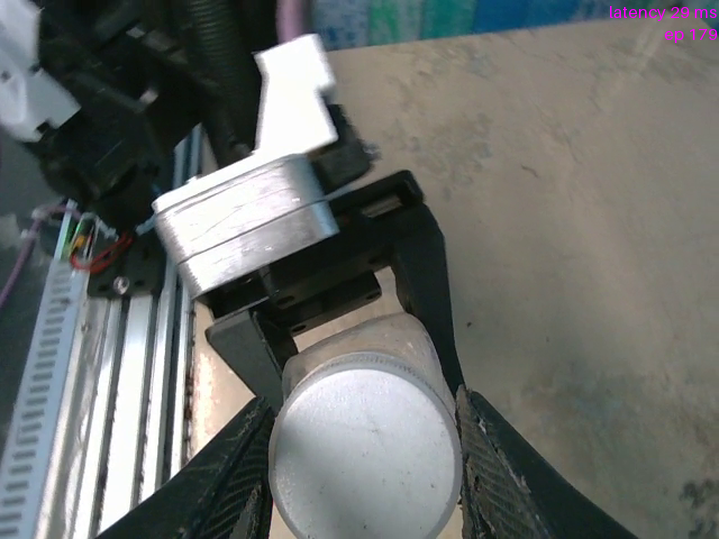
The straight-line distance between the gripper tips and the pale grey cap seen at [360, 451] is 0.6 inches.
